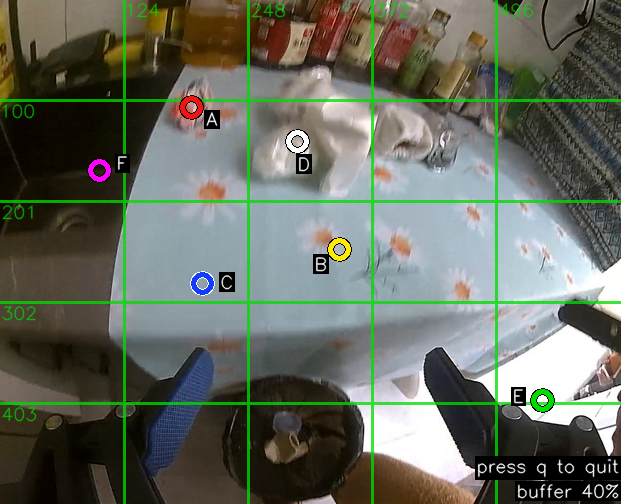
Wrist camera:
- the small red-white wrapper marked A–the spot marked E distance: 1993 mm
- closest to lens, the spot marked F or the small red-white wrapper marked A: the small red-white wrapper marked A
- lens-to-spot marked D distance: 233 mm
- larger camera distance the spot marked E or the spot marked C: the spot marked E
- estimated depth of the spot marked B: 237 mm
